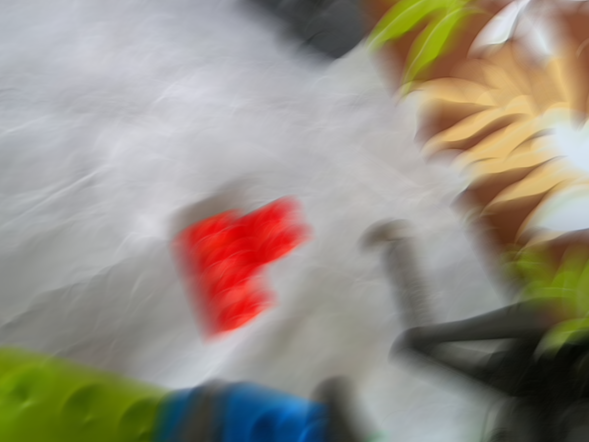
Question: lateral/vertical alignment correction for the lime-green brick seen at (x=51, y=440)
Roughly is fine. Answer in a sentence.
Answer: In the plane normal to the approach direction, the tool must move to align with the lime-green brick seen at (x=51, y=440) by 5 cm to the left and 1 cm down.

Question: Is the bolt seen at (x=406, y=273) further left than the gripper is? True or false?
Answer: false

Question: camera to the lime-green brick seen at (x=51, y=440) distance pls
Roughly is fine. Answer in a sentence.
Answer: The range from the camera to the lime-green brick seen at (x=51, y=440) is 10 cm.

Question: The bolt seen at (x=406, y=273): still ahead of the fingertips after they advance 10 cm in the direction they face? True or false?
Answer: true

